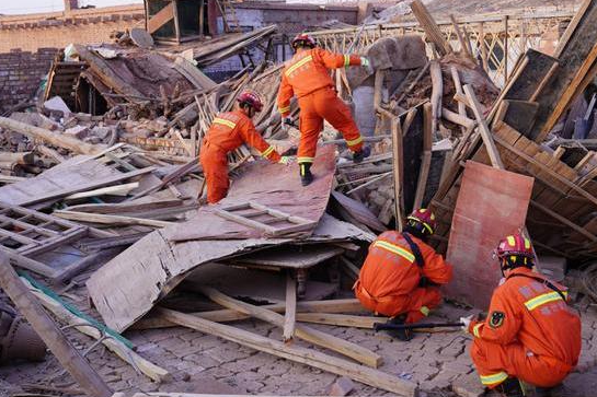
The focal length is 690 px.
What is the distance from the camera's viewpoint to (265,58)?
21117 millimetres

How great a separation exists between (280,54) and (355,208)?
1834cm

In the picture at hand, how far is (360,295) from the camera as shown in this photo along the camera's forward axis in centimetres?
593

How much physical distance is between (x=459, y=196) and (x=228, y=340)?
101 inches

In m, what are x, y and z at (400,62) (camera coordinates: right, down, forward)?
(1.55, -2.07, 10.36)

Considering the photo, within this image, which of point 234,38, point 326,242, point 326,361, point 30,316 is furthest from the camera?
point 234,38

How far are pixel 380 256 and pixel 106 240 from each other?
379 cm

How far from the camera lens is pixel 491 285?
20.6 ft

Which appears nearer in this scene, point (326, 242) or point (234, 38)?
point (326, 242)

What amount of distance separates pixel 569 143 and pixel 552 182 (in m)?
2.55

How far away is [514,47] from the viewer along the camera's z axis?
21618 millimetres

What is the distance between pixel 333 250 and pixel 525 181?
6.13ft

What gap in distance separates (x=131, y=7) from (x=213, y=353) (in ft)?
75.3

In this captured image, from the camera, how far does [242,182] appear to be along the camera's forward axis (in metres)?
8.11

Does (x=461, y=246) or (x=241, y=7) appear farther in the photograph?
(x=241, y=7)

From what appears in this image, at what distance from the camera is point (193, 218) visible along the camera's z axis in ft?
23.1

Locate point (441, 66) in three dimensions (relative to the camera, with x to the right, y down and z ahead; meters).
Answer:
(2.13, -1.97, 10.08)

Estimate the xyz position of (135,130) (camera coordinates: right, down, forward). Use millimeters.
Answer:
(-3420, -1433, 14689)

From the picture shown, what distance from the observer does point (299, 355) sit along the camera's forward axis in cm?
550

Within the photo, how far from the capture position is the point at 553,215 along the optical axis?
21.8 feet

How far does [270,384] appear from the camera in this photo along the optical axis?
5313 millimetres

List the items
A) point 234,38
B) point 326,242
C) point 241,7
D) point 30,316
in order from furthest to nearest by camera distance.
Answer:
1. point 241,7
2. point 234,38
3. point 326,242
4. point 30,316

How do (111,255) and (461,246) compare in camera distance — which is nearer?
(461,246)
